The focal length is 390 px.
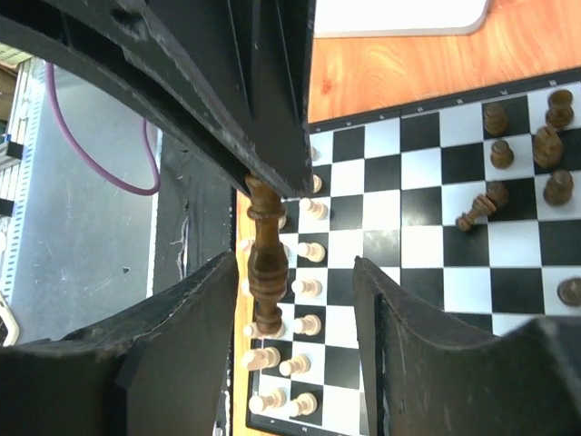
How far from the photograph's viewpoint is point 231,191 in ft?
1.433

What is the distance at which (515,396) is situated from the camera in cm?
3.6

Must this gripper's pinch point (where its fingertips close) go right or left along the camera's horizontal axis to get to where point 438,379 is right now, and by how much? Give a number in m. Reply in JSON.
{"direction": "right", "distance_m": 0.018}

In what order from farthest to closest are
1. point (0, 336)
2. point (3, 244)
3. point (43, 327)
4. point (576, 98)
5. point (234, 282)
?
point (3, 244) > point (0, 336) > point (43, 327) > point (576, 98) > point (234, 282)

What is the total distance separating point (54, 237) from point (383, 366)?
659mm

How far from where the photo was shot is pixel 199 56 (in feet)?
0.333

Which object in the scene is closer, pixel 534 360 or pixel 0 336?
pixel 534 360

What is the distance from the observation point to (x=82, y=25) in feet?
0.359

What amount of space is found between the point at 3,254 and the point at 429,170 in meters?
0.730

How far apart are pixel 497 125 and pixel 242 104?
22.6cm

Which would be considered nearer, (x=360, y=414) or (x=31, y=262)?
(x=360, y=414)

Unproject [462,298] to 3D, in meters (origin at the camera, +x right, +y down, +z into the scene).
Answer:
(0.123, 0.057, 0.271)

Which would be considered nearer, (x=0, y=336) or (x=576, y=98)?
(x=576, y=98)

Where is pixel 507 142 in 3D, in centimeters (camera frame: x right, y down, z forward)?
(14.6, -5.1, 25.4)

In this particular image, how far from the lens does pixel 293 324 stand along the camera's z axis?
34.1 centimetres

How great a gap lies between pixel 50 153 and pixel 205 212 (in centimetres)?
40.6

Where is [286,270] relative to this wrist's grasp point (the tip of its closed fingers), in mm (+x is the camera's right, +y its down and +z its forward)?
(-3, 4, 10)

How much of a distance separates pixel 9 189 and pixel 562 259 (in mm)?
858

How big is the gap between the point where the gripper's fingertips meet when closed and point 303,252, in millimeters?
175

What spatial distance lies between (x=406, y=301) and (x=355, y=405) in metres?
0.239

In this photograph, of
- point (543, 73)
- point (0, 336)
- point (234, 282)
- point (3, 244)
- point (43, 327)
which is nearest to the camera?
point (234, 282)

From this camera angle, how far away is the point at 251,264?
0.517 feet

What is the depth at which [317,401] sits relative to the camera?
31.5cm

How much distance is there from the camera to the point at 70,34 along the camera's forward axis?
10.8 centimetres

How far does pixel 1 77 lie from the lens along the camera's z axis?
2631 mm

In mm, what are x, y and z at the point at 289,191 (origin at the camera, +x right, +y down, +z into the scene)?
(0, -10, 141)

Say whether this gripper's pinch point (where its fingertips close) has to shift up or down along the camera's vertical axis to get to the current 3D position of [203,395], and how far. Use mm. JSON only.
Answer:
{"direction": "down", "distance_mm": 29}
